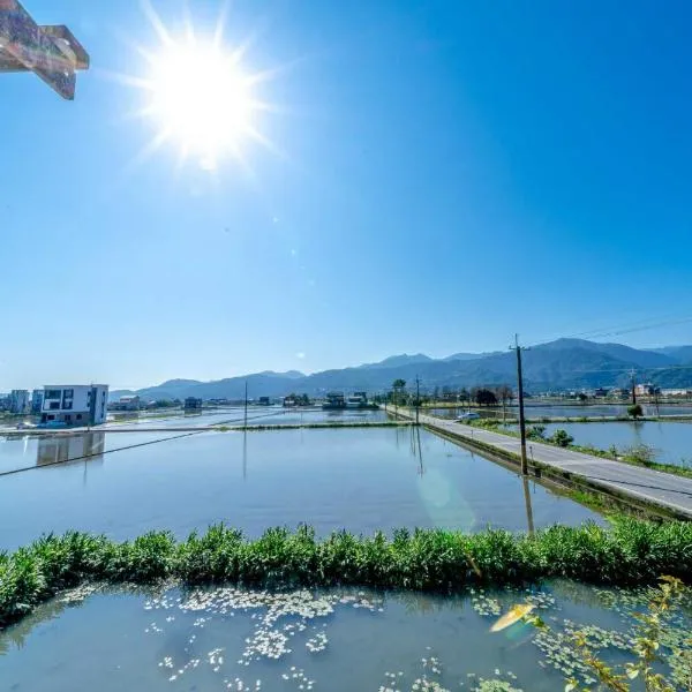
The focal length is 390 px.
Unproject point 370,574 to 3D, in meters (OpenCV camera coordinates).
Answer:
(0.56, 5.14, 8.80)

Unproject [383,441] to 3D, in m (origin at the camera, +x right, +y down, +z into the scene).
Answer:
(3.13, 7.95, 32.72)

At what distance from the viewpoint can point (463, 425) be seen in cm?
4312

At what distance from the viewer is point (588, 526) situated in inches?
434

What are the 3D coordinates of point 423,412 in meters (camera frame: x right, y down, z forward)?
(13.25, 11.28, 66.62)

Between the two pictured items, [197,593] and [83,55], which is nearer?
[83,55]

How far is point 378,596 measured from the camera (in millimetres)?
8219

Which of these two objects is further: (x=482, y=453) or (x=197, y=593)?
(x=482, y=453)

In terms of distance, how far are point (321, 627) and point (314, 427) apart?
37.3 meters

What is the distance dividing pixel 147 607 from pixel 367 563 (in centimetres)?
463

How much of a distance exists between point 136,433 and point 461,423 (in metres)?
36.2

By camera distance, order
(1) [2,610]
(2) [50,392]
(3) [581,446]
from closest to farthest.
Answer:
1. (1) [2,610]
2. (3) [581,446]
3. (2) [50,392]

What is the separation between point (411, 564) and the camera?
8750mm

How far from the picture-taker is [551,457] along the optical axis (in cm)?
2202

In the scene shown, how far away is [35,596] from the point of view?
811cm

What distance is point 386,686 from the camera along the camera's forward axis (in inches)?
226

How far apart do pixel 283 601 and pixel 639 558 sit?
7.95 m

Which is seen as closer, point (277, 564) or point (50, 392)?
point (277, 564)

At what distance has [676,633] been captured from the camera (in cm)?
661

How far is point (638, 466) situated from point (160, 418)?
236 feet

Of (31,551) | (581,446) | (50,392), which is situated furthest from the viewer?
(50,392)

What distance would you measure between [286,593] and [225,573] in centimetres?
159

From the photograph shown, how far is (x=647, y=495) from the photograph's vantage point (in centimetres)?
1378
